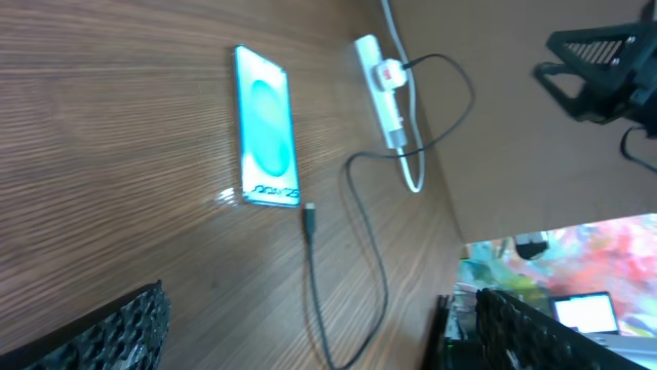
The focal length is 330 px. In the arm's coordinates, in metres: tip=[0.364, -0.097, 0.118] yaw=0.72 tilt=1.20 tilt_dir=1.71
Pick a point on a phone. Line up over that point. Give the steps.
Phone: at (270, 174)
Where the gripper would land: (103, 318)
Gap right in the image ≈ 0.101 m
Gap up in the image ≈ 0.124 m
Image right, in the arm's axes = (cos(yaw), sin(yaw)) = (cos(0.72), sin(0.72)) = (0.752, 0.659)
Image up, in the arm's axes = (-sin(yaw), cos(yaw)) = (-0.659, 0.752)
Move = gap right × image right + gap up × image up = 0.101 × (0.752, 0.659) + 0.124 × (-0.659, 0.752) = (-0.006, 0.160) m
New position = tip + move = (0.364, -0.097) + (-0.006, 0.160) = (0.358, 0.063) m
Distance to move = √((-0.006)² + 0.160²) = 0.160 m
Lined up before moving (within 0.02 m)? 0.160 ≥ 0.02, so no
